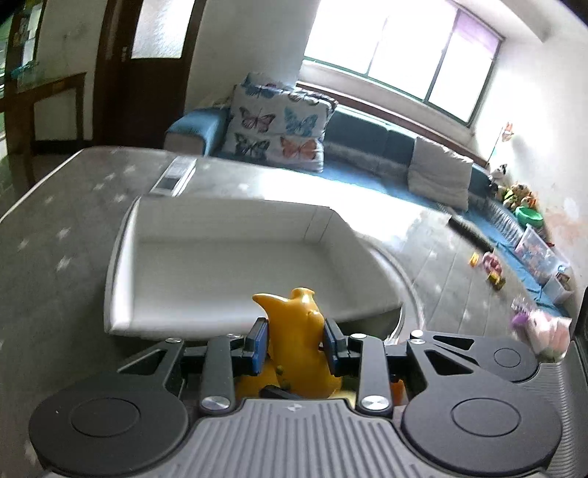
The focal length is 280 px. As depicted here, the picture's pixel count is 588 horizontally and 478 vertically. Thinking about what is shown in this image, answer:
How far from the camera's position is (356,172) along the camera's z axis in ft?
5.84

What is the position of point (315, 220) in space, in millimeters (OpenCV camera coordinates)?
(28, -56, 405)

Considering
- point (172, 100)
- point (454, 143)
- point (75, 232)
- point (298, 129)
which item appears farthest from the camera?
point (454, 143)

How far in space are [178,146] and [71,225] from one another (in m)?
0.97

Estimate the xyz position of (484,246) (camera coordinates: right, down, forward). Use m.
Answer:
(0.536, -0.032, 0.644)

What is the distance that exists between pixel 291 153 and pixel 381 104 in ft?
4.60

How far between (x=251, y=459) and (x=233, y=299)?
0.27 meters

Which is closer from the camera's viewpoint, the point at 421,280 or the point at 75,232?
the point at 75,232

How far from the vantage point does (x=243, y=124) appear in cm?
148.0

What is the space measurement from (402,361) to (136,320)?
0.842ft

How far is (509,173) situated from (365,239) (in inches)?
98.69

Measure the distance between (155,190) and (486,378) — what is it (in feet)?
1.59

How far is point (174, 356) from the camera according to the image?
0.263ft

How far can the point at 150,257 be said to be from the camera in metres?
0.31

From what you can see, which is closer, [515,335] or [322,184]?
[515,335]

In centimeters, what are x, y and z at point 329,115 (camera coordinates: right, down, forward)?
(21.2, -90.8, 156.1)

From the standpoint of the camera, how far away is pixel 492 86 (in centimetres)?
200.0

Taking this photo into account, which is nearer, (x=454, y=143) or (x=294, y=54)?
(x=294, y=54)

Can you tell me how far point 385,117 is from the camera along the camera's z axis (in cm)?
203.0

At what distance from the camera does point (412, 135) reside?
182.7cm

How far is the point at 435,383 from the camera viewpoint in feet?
0.21

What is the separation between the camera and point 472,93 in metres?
2.22

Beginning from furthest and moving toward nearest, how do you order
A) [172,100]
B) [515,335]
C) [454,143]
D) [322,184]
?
[454,143] → [172,100] → [322,184] → [515,335]
